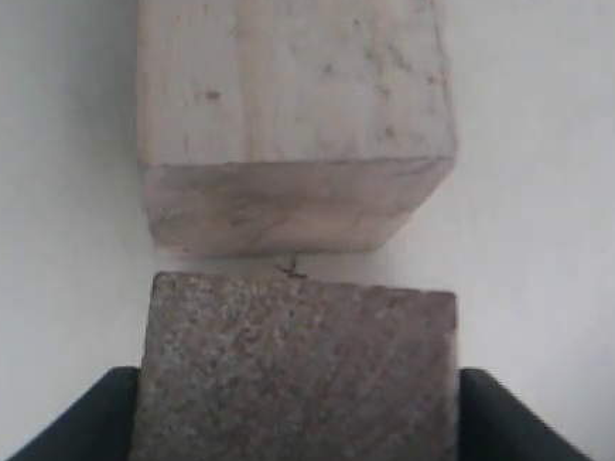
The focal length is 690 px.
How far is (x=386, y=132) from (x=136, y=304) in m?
0.082

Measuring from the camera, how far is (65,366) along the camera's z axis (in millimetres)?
164

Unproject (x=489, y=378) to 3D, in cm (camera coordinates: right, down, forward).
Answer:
(2.9, 2.4, 11.3)

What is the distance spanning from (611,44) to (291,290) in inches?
6.15

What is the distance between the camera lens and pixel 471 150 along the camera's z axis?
197 millimetres

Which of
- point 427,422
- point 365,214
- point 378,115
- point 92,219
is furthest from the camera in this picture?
point 92,219

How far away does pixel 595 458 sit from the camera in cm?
17.6

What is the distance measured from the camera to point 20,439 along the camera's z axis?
6.22 inches

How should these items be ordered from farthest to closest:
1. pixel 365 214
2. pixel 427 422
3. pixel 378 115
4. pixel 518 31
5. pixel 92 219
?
pixel 518 31 > pixel 92 219 > pixel 365 214 > pixel 378 115 > pixel 427 422

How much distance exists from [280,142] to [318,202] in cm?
2.3

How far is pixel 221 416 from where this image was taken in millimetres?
104

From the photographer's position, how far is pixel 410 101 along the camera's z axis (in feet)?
0.415

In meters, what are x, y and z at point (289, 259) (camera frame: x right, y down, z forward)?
(-0.005, 0.007, 0.178)

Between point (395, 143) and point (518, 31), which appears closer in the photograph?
point (395, 143)

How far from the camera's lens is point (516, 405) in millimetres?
103

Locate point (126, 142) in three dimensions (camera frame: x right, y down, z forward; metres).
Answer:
(-0.048, -0.023, 0.184)

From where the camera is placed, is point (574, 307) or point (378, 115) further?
point (574, 307)

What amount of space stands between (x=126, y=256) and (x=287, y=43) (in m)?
0.076

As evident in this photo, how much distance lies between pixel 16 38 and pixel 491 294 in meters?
0.145

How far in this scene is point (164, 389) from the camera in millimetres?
105

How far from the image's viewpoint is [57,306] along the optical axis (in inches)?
6.62

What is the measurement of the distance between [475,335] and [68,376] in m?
0.101

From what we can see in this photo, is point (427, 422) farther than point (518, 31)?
No
